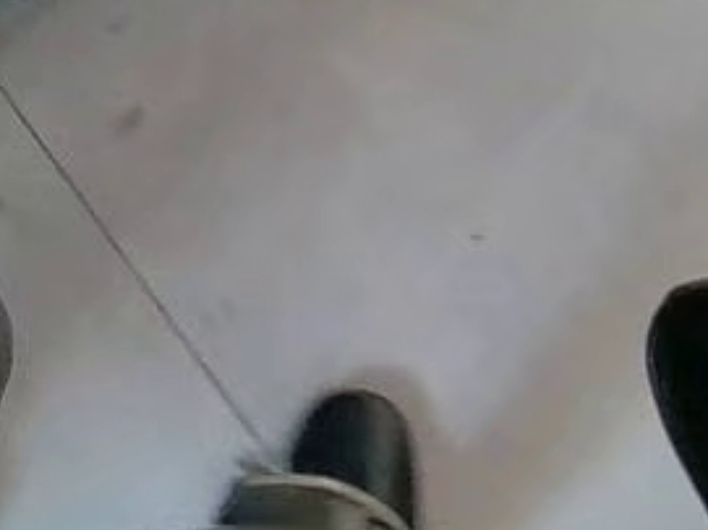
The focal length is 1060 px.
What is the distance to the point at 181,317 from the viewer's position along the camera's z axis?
62.0 centimetres

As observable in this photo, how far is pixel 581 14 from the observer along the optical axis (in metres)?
0.59

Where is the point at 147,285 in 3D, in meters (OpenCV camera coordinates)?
(-0.123, 0.012, 0.619)

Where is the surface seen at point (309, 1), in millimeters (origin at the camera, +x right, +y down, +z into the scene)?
(-26, -152, 600)

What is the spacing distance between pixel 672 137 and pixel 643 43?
2.14 inches

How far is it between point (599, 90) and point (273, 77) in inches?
7.21

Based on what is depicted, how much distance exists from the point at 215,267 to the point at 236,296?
0.068 feet

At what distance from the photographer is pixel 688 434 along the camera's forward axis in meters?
0.10

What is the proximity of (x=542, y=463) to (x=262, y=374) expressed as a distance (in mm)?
165

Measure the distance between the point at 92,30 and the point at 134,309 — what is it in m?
0.17

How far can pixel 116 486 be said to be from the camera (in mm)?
630

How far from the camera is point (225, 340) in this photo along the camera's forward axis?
2.032ft

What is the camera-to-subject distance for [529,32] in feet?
1.96

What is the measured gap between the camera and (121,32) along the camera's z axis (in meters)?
0.61

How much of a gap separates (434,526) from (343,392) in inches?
3.56

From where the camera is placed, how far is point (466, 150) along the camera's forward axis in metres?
0.60

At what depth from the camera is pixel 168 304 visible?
2.032 feet

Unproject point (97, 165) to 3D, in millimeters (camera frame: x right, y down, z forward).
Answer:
(-153, -59, 615)
